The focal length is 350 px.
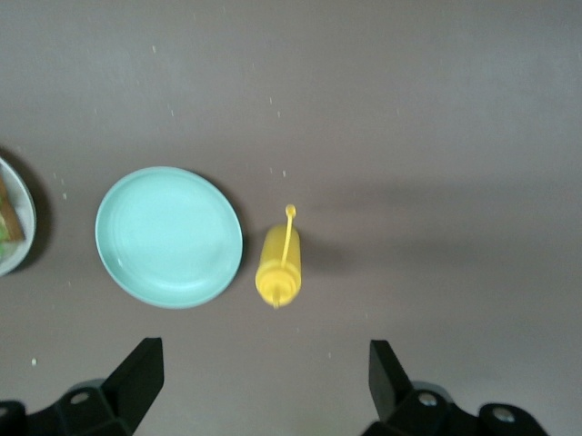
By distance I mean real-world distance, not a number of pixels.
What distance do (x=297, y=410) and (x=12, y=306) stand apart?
476mm

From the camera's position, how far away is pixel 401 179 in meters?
0.476

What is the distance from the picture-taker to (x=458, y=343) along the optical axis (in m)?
0.547

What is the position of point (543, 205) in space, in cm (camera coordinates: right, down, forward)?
(34.9, -1.9, 48.7)

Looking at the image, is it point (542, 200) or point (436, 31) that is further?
point (542, 200)

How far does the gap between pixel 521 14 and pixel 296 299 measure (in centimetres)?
47.1

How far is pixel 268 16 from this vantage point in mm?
425

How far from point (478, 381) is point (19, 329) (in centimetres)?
73.3

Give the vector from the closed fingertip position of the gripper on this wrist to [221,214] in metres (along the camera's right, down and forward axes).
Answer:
(-0.087, -0.066, 0.318)

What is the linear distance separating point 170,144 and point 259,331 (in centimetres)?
30.3

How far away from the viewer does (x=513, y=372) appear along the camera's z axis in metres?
0.561

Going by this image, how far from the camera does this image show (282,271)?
1.174 feet

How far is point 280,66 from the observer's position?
43.9 centimetres

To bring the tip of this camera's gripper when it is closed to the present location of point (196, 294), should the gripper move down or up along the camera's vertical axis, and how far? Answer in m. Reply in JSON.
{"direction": "down", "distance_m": 0.048}

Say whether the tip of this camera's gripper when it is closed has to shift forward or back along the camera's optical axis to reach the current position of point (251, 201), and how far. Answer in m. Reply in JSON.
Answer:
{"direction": "forward", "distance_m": 0.322}

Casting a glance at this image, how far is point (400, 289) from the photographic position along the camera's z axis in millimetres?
521

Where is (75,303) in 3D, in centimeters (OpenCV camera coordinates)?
(-33.2, 12.8, 53.0)

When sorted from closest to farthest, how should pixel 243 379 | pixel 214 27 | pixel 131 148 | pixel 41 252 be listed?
pixel 214 27 → pixel 131 148 → pixel 41 252 → pixel 243 379

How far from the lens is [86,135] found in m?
0.462

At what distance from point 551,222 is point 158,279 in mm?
568

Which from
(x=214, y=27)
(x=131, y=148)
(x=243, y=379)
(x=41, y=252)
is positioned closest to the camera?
(x=214, y=27)

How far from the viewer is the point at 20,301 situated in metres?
0.529

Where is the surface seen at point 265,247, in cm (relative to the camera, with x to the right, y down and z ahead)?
(-3.4, 3.5, 43.5)

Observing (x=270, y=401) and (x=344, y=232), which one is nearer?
(x=344, y=232)

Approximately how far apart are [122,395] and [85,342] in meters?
0.530

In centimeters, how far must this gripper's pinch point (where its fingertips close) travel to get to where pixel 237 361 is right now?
43.5
